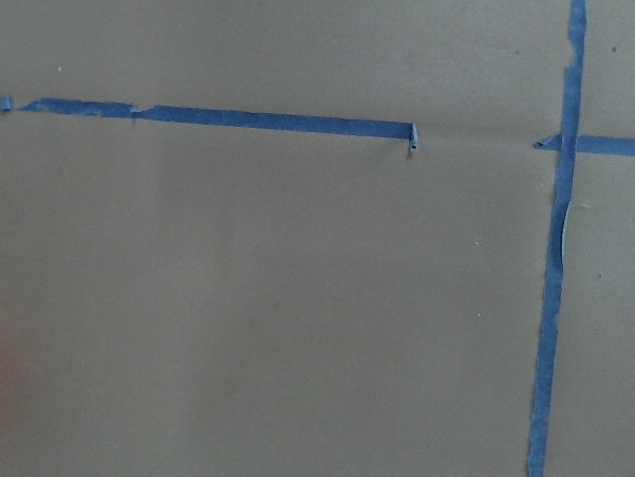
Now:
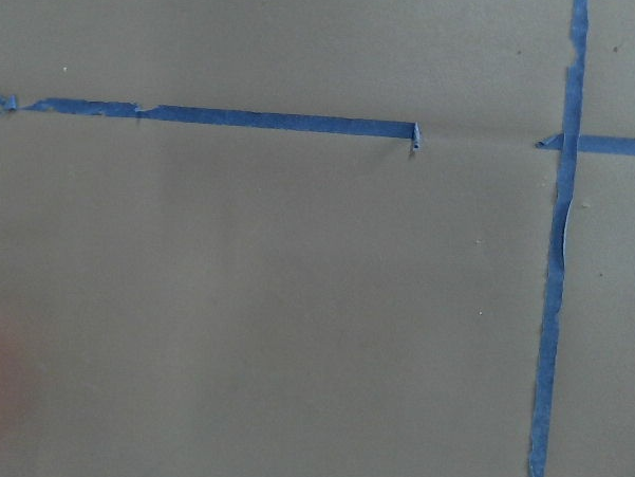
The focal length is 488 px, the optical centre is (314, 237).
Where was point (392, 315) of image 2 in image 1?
[390, 317]
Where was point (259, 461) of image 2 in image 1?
[256, 464]
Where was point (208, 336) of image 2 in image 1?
[205, 339]
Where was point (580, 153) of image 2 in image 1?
[579, 154]
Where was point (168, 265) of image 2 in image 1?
[164, 267]
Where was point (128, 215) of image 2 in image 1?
[123, 216]
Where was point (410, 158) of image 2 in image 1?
[408, 158]
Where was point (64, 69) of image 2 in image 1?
[59, 69]
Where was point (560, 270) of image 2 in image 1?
[559, 271]
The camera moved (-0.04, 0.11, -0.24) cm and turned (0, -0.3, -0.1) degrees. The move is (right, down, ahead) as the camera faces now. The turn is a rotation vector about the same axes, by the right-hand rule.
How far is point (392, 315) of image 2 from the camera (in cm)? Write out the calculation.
In image 1: (390, 317)
Lens distortion: small
With the camera's turn undone = (390, 317) rotated by (0, 0.3, 0.1) degrees = (392, 317)
Parallax in y = 317 - 315 = 2 px, too small to triangulate
Depth: about 30.2 cm
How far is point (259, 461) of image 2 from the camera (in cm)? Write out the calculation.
In image 1: (256, 464)
Lens distortion: small
With the camera's turn undone = (256, 464) rotated by (0, 0.3, 0.1) degrees = (258, 464)
Parallax in y = 464 - 461 = 3 px, too small to triangulate
Depth: about 30.8 cm
